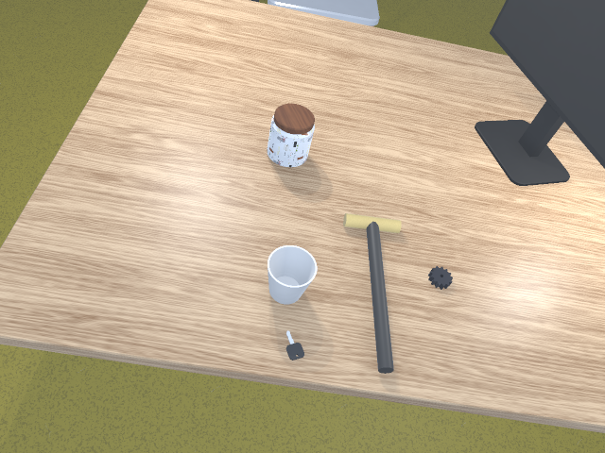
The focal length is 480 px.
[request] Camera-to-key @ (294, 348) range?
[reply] About 768 millimetres.
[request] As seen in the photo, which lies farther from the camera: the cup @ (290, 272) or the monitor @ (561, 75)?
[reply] The monitor.
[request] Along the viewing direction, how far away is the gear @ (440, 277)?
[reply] About 894 millimetres.
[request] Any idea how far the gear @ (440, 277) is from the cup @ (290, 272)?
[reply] About 281 millimetres.
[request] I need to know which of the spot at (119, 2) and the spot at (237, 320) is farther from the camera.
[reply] The spot at (119, 2).
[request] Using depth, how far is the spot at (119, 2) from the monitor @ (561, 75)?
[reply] About 2209 millimetres.
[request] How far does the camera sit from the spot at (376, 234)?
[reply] About 916 millimetres.
